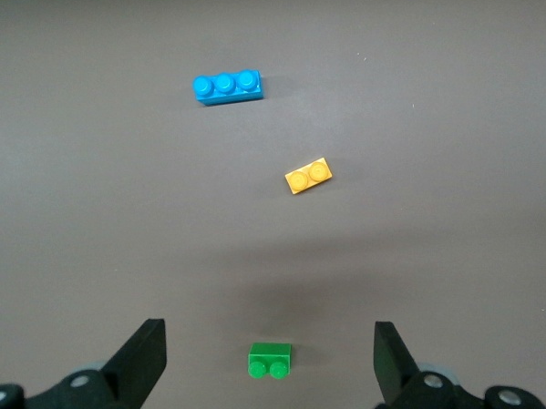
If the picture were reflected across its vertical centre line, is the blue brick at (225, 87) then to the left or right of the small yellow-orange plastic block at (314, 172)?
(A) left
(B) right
B
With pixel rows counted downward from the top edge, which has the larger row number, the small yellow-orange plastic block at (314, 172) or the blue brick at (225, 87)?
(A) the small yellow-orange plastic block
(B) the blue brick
A
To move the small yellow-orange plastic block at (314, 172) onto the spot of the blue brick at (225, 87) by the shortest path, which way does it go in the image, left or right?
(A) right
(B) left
B
